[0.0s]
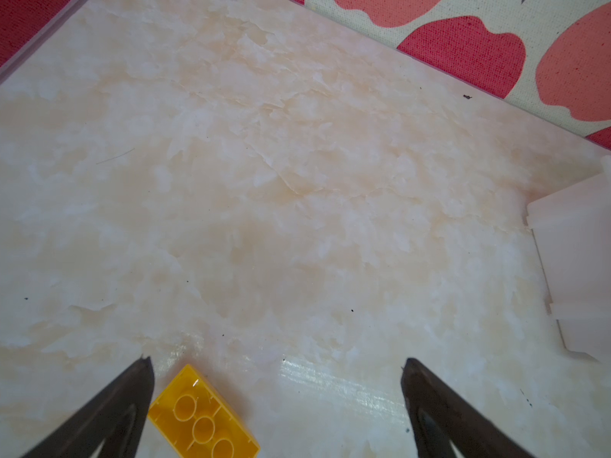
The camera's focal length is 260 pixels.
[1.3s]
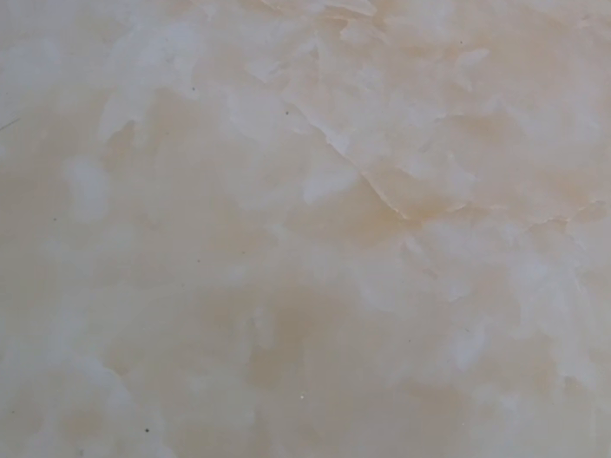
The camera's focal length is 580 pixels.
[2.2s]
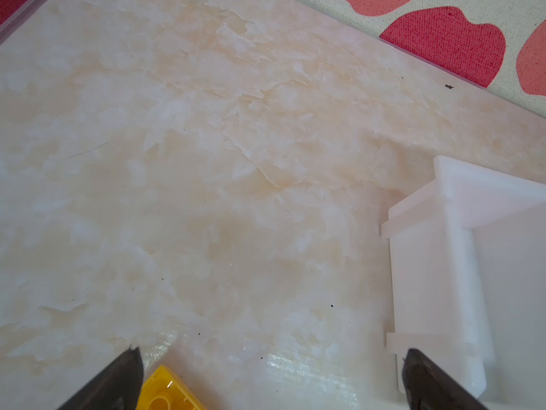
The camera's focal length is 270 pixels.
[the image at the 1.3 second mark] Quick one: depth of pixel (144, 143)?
24.0 cm
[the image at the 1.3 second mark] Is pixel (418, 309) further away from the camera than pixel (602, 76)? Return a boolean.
false
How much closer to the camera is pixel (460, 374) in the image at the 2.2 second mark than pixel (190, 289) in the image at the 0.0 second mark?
3.6 cm
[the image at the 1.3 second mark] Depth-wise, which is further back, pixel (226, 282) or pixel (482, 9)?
pixel (482, 9)
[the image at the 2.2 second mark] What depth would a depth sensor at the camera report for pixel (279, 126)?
27.9 cm
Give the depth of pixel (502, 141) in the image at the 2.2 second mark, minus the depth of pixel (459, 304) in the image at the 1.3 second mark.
13.2 cm
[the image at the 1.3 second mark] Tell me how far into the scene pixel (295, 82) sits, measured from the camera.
25.8 cm
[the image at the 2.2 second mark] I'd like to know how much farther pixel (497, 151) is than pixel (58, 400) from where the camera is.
18.2 cm
